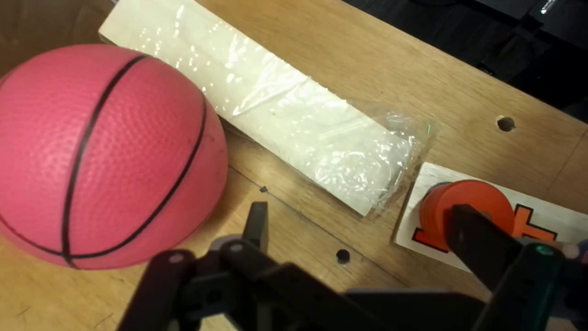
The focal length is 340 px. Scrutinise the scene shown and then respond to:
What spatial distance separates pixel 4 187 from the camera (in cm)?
13.2

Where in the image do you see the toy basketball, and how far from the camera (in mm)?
[133, 160], 139 mm

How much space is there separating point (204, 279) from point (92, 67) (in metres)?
0.101

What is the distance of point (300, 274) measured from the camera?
3.72 inches

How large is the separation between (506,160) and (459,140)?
30mm

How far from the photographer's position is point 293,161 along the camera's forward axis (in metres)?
0.210

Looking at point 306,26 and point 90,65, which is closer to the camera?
point 90,65

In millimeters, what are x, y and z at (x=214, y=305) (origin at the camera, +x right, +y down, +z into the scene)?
(-28, 47, 115)

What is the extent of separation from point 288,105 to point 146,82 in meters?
0.089

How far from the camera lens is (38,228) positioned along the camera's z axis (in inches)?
5.38

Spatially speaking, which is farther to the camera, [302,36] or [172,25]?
[302,36]

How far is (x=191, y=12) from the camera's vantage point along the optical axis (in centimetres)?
22.0

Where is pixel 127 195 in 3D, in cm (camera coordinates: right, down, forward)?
(-7.0, 1.2, 14.1)

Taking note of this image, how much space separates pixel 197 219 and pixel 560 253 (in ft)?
0.507

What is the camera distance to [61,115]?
13.1 cm

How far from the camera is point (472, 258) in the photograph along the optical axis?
5.48 inches

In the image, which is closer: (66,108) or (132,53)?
(66,108)

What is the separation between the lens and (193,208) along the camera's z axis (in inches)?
6.56
